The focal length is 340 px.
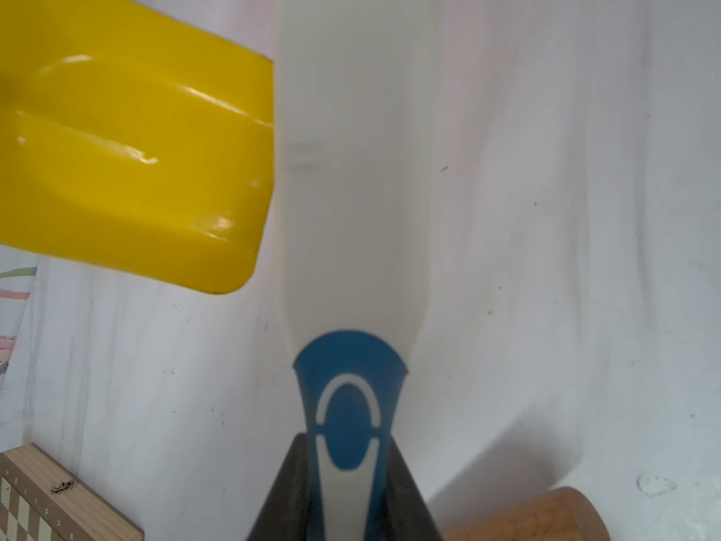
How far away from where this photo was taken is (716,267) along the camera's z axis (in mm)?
128

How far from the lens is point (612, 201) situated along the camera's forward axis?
0.14 metres

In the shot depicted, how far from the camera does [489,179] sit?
6.39 inches

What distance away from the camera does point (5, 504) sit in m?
0.35

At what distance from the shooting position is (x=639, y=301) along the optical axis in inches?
5.41

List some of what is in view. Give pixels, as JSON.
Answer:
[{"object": "brush", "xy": [351, 377]}]

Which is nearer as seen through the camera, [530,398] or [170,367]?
[530,398]

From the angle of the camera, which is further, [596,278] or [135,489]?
[135,489]

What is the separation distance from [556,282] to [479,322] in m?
0.04

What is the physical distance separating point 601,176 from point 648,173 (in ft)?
0.05

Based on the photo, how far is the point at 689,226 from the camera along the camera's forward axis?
13.1cm

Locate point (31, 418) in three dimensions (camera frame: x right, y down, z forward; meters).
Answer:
(-0.402, 0.169, 0.397)

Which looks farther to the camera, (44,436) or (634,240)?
(44,436)

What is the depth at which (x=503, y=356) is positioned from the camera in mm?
158

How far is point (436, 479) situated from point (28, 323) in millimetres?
512

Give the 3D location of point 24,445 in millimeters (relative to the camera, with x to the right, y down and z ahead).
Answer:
(-396, 193, 383)

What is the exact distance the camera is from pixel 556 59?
151 millimetres

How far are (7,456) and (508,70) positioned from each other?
22.69 inches
